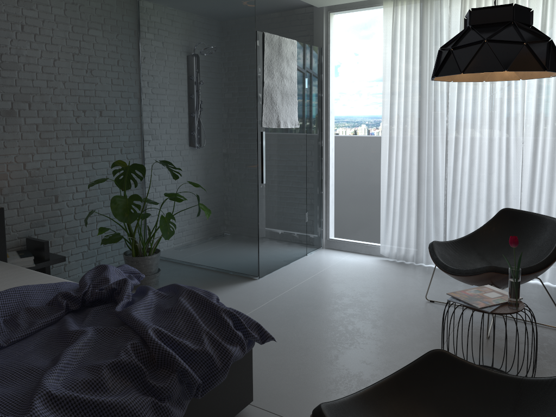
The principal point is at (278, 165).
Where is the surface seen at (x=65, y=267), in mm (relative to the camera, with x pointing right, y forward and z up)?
(-1829, 4126, -880)

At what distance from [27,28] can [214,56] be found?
148 centimetres

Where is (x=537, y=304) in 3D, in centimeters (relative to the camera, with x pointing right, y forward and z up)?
(191, 352, -102)

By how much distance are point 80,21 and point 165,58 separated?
78cm

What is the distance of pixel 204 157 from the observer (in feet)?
14.3

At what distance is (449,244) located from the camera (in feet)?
11.9

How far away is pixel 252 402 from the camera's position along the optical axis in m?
2.33

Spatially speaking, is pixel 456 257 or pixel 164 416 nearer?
pixel 164 416

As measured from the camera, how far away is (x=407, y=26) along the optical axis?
435cm

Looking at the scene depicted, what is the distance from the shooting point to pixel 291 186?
453 cm

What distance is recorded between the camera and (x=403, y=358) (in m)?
2.76

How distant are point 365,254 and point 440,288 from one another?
108 centimetres

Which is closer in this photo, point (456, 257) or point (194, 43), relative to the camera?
point (456, 257)

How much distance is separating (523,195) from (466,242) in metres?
0.78

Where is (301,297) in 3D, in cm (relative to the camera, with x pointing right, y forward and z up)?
(18, 370, -102)

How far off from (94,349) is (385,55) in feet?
12.1

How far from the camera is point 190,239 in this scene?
4.53 m

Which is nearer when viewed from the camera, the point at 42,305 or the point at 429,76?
the point at 42,305

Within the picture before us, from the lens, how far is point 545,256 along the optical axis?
3.14 meters

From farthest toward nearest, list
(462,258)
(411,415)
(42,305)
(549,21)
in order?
(549,21), (462,258), (42,305), (411,415)

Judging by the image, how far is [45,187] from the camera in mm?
3940

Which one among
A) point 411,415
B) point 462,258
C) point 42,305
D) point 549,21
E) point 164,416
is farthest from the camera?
point 549,21

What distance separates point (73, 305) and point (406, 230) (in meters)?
3.24
